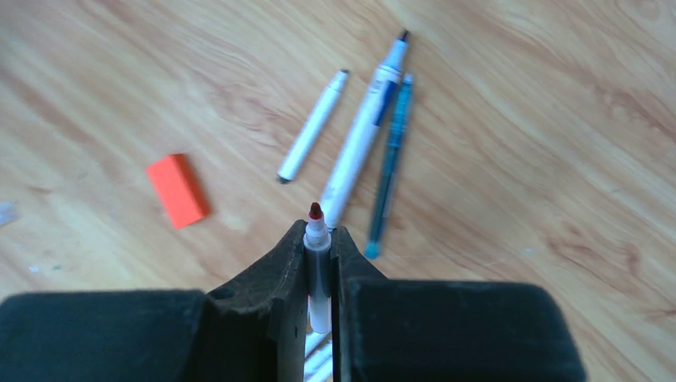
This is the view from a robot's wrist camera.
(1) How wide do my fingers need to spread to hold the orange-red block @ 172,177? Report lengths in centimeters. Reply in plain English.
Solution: The real-world width of the orange-red block @ 172,177 is close to 2.9cm.
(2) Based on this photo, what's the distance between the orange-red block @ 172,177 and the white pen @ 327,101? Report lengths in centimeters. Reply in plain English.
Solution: The actual distance between the orange-red block @ 172,177 and the white pen @ 327,101 is close to 12.3cm.
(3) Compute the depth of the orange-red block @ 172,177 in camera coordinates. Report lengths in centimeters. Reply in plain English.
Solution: Measured from the camera, the orange-red block @ 172,177 is 24.3cm away.
